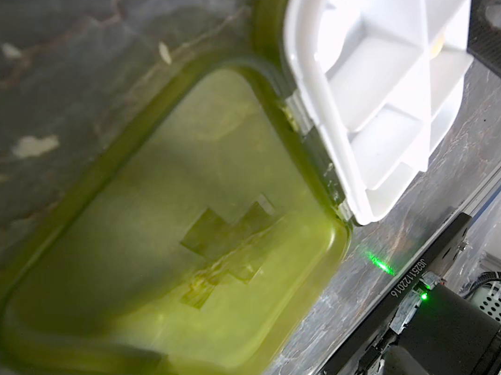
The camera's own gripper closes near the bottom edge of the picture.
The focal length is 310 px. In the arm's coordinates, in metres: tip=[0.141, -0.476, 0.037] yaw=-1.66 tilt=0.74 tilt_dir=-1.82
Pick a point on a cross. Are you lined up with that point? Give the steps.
Cross: at (221, 256)
Where the gripper would land if lowered straight down: (228, 318)
Gap right in the picture ≈ -0.001 m
Gap up in the picture ≈ 0.029 m
Picture right, in the arm's axes = (cos(yaw), sin(yaw)) = (cos(-1.66), sin(-1.66)) = (-0.089, -0.996)
Picture up, in the arm's axes = (-sin(yaw), cos(yaw)) = (0.996, -0.089)
Move = gap right · picture right + gap up · picture up = -0.001 · (-0.089, -0.996) + 0.029 · (0.996, -0.089) = (0.029, -0.002) m
Goal = tip + move = (0.141, -0.476) + (0.029, -0.002) = (0.170, -0.478) m
Distance to move = √(0.029² + (-0.002)²) = 0.029 m
Lined up (within 0.02 m)? 0.029 ≥ 0.02, so no
